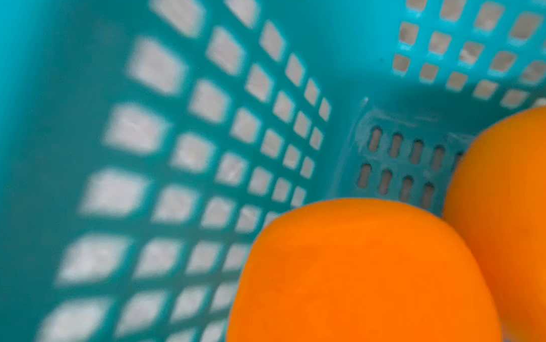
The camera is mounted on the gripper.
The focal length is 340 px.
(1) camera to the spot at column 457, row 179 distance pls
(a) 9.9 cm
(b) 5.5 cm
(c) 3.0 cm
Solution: (a) 9.9 cm
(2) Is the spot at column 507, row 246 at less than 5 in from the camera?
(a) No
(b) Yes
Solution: (b) Yes
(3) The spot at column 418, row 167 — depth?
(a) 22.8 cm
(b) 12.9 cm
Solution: (b) 12.9 cm
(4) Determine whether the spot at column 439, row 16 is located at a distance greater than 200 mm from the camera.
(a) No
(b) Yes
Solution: (a) No
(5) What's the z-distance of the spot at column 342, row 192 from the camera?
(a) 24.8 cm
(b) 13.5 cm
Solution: (b) 13.5 cm
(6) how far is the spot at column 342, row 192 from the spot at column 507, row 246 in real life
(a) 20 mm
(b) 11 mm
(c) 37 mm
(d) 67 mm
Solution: (d) 67 mm
